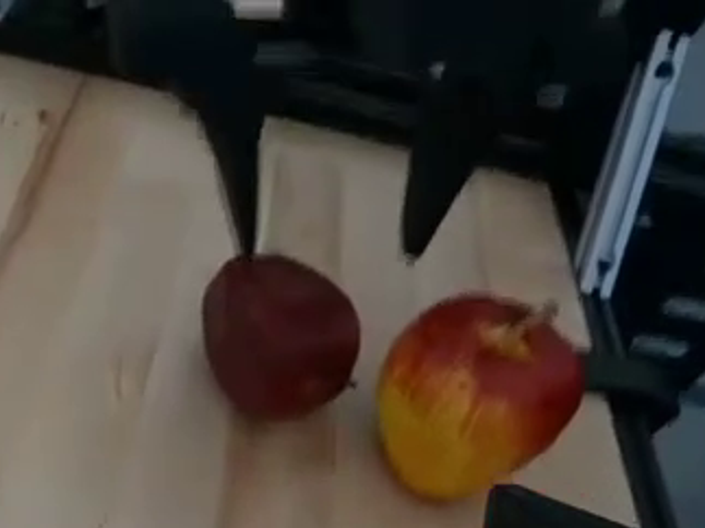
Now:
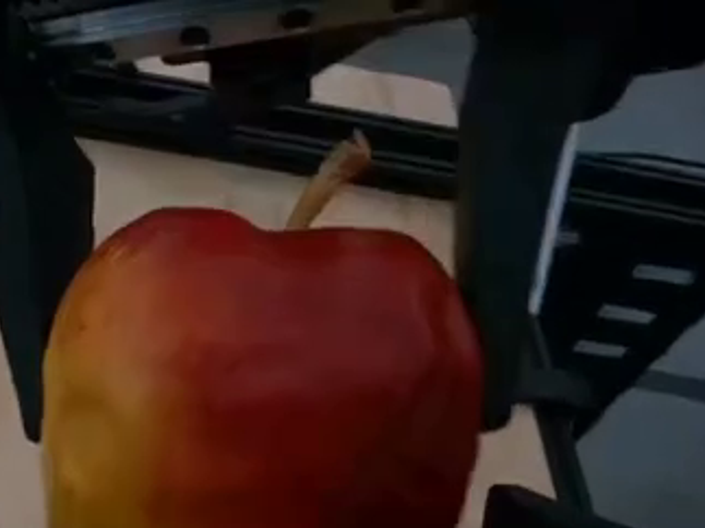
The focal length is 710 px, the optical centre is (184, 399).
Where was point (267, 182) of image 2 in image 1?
[321, 140]
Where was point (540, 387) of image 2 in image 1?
[615, 376]
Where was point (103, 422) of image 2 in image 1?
moved
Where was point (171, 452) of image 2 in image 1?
moved
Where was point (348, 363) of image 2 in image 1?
moved
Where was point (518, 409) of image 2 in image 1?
[589, 397]
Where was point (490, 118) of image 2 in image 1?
moved
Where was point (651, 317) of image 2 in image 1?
out of view
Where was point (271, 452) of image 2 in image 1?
moved
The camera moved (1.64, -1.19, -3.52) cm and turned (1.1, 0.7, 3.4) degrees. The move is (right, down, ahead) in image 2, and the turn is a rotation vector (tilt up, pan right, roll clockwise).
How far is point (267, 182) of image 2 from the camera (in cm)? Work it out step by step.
Match in image 1: (321, 140)
Lens distortion: small
Without the rotation = (321, 140) rotated by (-1.1, -0.7, -3.4) degrees = (296, 149)
Parallax in y = 149 - 182 = -33 px
Pixels from centre = 149 - 399 = -250 px
Depth = (focal length * move down - pixels from centre * move ahead) / parallax = (710 * (-1.19) - (-250) * (-3.52)) / (-33) = (-844.9 - 880) / (-33) = -1724.9 / (-33) = 52.3 cm
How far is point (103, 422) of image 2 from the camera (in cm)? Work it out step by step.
Match in image 1: it moved, so can't triangulate
Depth: about 10.0 cm
